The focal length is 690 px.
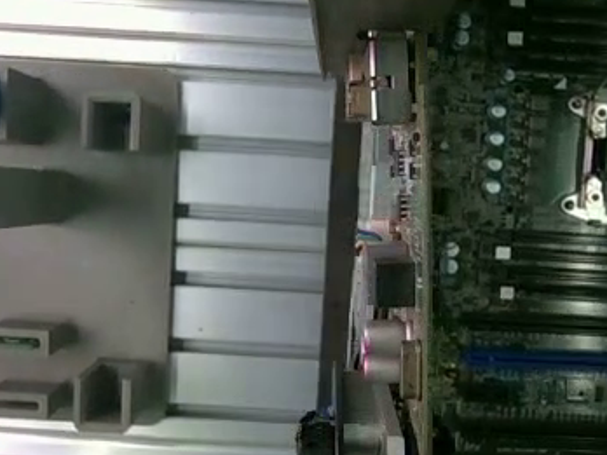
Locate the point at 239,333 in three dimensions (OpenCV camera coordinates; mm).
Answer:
(-37, 63, 408)

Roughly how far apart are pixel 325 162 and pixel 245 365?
128 millimetres

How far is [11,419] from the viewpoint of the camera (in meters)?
0.418

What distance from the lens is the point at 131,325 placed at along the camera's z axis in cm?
40.6

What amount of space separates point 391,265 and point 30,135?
1.039ft

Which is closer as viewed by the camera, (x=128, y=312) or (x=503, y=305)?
(x=503, y=305)

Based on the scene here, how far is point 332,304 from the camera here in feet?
1.274

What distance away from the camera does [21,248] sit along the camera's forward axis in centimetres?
40.7

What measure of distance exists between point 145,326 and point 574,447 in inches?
10.12

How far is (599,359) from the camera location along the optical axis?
1.238 ft

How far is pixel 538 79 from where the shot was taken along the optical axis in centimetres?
37.2

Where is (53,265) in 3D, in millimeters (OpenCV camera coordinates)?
(-145, 22, 407)

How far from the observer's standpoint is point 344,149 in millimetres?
382

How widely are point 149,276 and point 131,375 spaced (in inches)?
2.25

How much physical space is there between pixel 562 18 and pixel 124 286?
0.289m

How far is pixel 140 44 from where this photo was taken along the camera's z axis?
1.320 feet

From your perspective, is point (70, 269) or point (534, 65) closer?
point (534, 65)

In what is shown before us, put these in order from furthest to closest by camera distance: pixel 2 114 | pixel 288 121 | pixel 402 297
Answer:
pixel 288 121 → pixel 2 114 → pixel 402 297

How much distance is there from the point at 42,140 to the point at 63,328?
109 mm

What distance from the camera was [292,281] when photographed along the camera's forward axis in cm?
40.4

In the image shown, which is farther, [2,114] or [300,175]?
[300,175]

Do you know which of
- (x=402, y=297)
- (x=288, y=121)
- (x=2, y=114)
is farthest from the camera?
(x=288, y=121)

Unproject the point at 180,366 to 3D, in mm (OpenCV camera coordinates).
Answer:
(-73, 83, 411)
